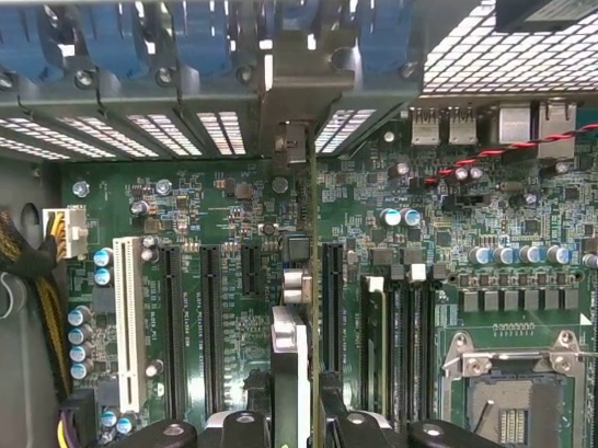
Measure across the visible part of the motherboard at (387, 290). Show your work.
Actual span ≈ 27.5 cm
Edges: (68, 268), (597, 306)
Span in the image = √((597 − 68)² + (306 − 268)²) = 530 px
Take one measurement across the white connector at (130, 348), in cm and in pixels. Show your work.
Actual span ≈ 8.5 cm
Edges: (127, 237), (132, 411)
Span in the image = √((132 − 127)² + (411 − 237)²) = 174 px
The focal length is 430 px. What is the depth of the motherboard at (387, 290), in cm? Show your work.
Depth = focal length × actual span / span in the image = 430 × 27.5 / 530 = 22.3 cm
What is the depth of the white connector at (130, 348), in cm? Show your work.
Depth = focal length × actual span / span in the image = 430 × 8.5 / 174 = 21.0 cm
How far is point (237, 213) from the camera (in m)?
0.219
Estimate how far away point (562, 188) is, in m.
0.220
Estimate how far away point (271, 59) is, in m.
0.108
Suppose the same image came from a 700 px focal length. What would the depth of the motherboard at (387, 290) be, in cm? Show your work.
Depth = focal length × actual span / span in the image = 700 × 27.5 / 530 = 36.3 cm
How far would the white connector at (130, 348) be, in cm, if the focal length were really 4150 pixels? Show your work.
Depth = focal length × actual span / span in the image = 4150 × 8.5 / 174 = 202.7 cm
